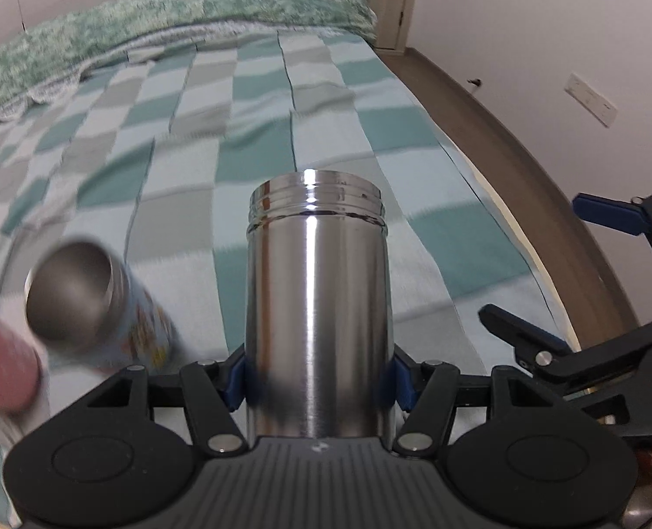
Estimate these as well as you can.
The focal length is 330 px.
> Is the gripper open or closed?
The gripper is partly open, with its jaws on either side of a steel container.
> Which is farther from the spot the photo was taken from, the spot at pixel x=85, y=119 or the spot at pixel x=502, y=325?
The spot at pixel x=85, y=119
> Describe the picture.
A black gripper has its jaws around a shiny steel container, with a patterned light-blue cup and a pink object to the left, above a bed with a green, grey and white checked cover.
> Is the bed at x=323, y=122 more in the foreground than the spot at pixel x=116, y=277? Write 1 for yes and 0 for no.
0
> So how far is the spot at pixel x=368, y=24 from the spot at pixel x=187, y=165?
Around 0.797 m
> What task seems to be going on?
The gripper seems to be picking up or holding a steel container over a bed.
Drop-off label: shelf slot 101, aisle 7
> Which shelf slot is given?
Slot 101
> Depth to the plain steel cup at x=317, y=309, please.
Around 0.107 m
